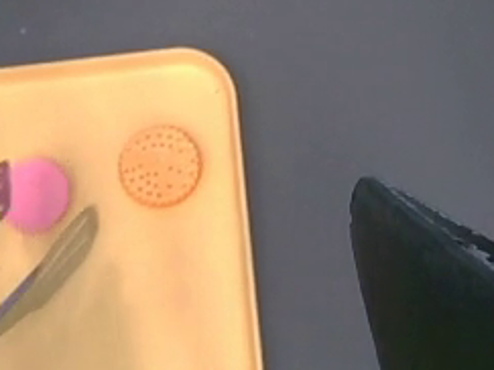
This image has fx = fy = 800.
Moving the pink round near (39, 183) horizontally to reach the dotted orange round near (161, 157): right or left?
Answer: right
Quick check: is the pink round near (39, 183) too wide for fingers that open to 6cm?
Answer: no
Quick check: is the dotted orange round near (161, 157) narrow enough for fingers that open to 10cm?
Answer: yes
